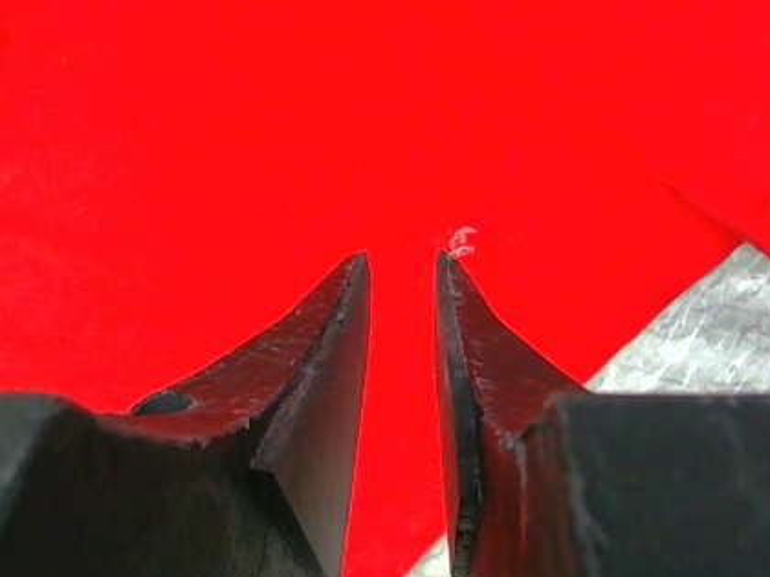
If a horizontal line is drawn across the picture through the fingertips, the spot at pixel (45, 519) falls below it.
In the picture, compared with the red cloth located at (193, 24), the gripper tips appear lower.
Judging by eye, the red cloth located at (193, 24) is 23.9 cm from the camera.
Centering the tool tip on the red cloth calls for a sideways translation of 7.2 cm to the left.
